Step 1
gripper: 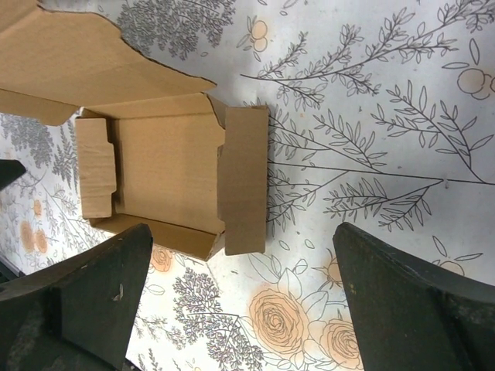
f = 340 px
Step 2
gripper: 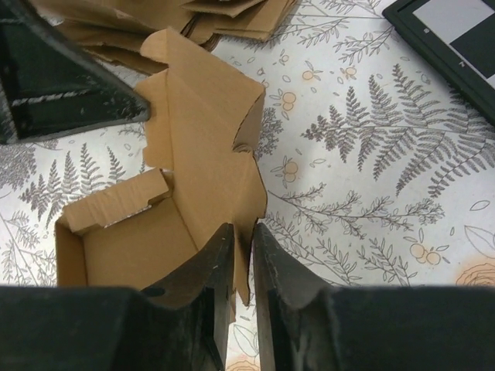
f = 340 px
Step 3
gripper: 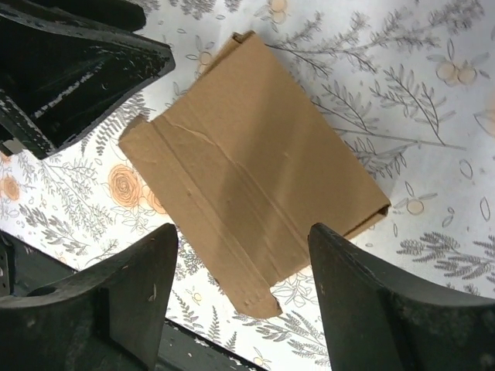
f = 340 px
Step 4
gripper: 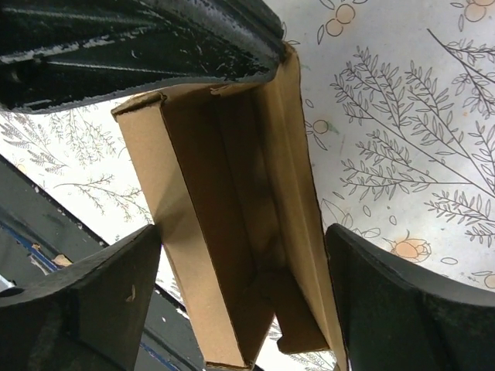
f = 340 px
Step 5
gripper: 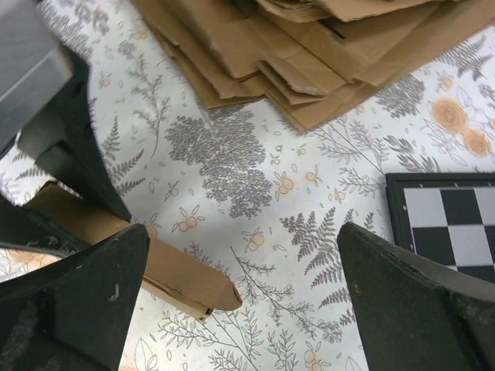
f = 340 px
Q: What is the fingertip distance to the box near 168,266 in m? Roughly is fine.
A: 0.07
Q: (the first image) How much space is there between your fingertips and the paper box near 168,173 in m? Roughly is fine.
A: 0.11
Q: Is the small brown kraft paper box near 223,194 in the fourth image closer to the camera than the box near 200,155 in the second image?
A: yes
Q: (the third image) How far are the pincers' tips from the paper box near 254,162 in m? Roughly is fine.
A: 0.06
